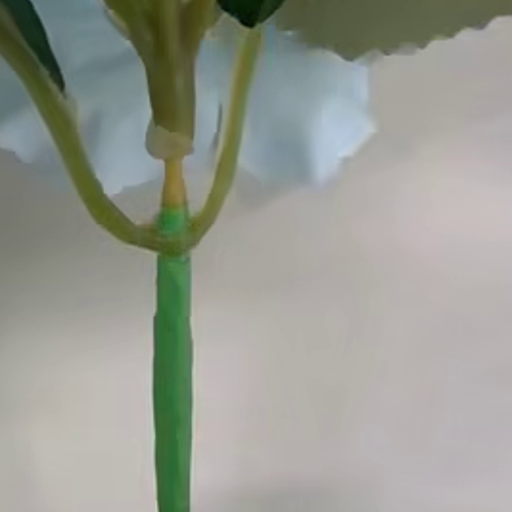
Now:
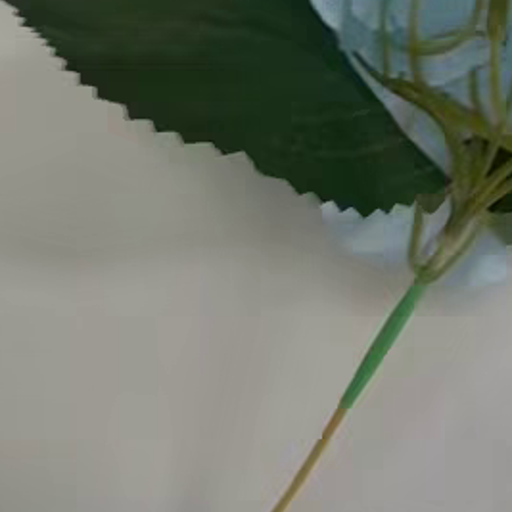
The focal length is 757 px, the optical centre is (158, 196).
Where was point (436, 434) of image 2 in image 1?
out of view
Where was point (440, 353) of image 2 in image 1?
out of view
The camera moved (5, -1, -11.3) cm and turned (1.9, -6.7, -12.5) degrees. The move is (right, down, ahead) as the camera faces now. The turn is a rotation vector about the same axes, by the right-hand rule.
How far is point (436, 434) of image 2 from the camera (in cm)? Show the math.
In image 1: out of view, so can't triangulate
Depth ≈ 24.1 cm
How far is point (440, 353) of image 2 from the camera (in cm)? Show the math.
In image 1: out of view, so can't triangulate
Depth ≈ 23.8 cm
